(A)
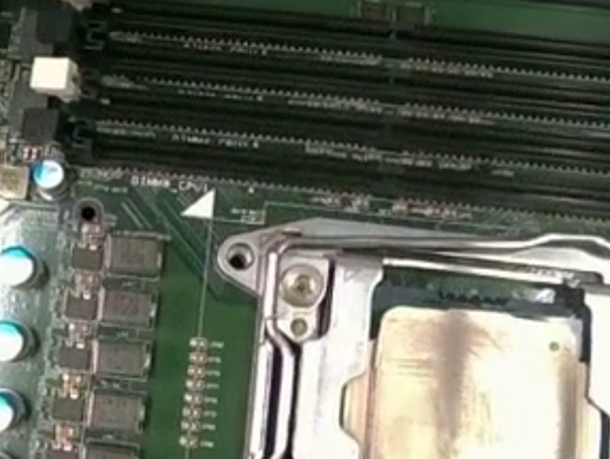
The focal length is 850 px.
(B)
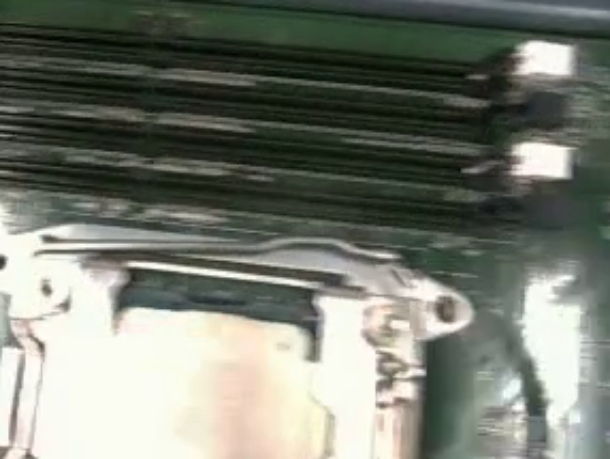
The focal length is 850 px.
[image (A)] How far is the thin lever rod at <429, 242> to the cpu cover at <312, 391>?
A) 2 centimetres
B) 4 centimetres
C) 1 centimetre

B) 4 centimetres

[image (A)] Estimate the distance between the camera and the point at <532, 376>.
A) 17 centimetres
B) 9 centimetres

A) 17 centimetres

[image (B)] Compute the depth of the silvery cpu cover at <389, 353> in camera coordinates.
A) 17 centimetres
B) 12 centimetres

A) 17 centimetres

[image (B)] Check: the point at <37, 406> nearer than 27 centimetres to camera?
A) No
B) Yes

B) Yes

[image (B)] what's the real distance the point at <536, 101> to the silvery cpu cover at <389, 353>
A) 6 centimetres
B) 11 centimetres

A) 6 centimetres

